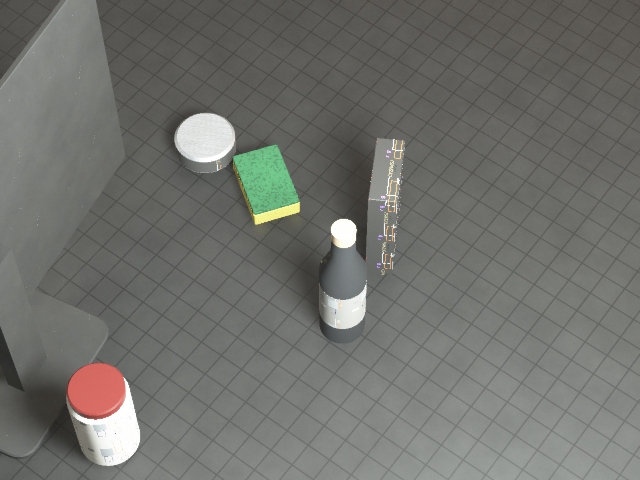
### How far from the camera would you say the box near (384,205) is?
194 centimetres

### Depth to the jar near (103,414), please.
182 centimetres

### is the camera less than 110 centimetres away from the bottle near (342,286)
no

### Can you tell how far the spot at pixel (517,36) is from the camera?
230 centimetres

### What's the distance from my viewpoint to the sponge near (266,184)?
213 centimetres

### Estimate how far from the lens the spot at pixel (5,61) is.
228 centimetres

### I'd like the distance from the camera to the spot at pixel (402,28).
231 centimetres

